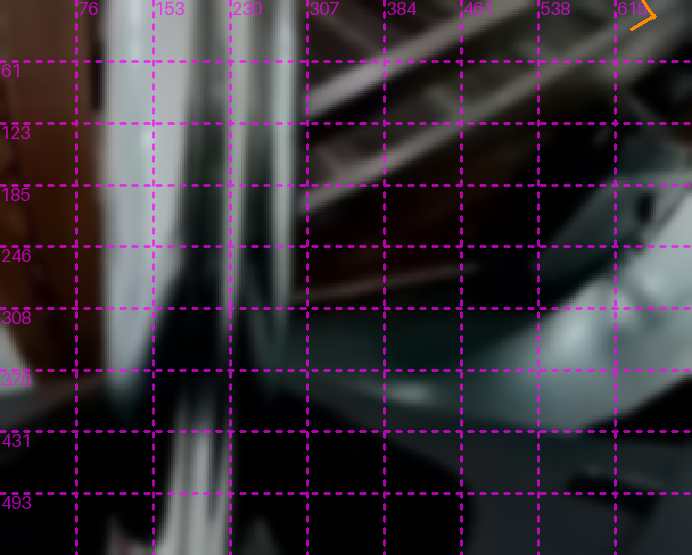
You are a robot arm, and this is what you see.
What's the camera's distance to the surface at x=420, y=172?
~80.9 cm
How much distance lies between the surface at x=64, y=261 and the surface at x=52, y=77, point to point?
~24.0 cm
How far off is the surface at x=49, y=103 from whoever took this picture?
~21.7 cm
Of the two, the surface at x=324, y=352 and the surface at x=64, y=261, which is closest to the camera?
the surface at x=64, y=261
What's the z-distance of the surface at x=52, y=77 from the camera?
~20.3 cm
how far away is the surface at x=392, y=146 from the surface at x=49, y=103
~67.7 cm
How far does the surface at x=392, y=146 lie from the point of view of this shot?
~79.4 cm
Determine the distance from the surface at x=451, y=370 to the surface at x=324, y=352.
~38.2 cm
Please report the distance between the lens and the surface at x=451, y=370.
~117.8 cm
